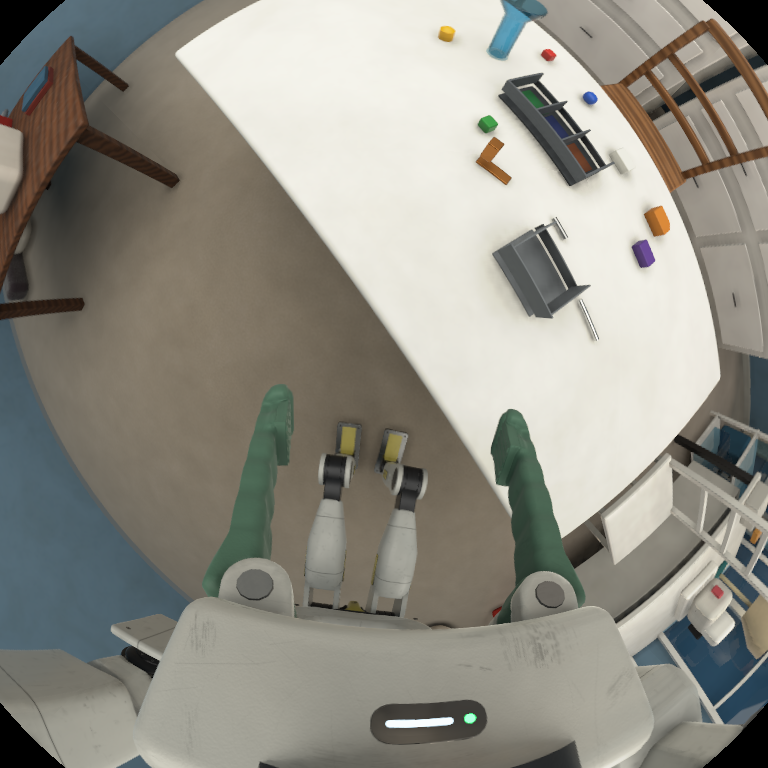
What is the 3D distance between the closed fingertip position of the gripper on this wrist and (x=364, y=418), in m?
1.142

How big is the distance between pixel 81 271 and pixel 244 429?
4.995ft

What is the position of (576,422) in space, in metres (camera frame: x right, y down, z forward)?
(0.402, 0.080, 0.536)

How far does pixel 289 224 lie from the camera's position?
1.106 m

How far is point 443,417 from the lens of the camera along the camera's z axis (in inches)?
51.60

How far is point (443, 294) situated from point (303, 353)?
87.7 centimetres

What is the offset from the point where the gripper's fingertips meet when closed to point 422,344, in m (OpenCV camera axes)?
(0.057, -0.088, 0.321)

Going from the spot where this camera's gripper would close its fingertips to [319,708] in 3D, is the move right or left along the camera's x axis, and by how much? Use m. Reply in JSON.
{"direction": "left", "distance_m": 0.018}

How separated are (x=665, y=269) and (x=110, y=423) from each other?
2.564 meters

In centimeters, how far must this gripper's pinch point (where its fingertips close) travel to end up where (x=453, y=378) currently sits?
35.5

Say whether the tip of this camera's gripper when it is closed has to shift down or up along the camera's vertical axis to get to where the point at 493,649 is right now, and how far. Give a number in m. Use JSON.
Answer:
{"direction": "down", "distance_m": 0.028}

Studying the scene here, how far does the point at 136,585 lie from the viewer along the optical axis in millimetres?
1366

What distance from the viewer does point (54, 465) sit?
1.237 metres

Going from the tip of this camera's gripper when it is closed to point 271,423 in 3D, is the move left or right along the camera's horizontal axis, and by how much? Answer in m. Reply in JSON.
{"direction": "left", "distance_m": 0.060}

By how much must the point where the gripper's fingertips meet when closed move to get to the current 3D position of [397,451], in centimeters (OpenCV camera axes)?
(5.2, 27.5, 112.5)

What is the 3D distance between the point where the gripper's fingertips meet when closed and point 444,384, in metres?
0.352

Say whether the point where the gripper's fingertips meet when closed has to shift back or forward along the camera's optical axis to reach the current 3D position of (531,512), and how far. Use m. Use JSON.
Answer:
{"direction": "back", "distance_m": 0.078}

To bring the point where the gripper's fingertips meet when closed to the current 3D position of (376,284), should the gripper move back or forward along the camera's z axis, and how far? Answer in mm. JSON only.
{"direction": "forward", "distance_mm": 297}

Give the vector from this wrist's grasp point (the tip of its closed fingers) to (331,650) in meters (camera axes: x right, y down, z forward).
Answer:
(-0.017, 0.025, -0.137)

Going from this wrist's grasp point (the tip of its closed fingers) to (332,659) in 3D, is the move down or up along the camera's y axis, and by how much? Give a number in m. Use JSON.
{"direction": "down", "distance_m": 0.025}
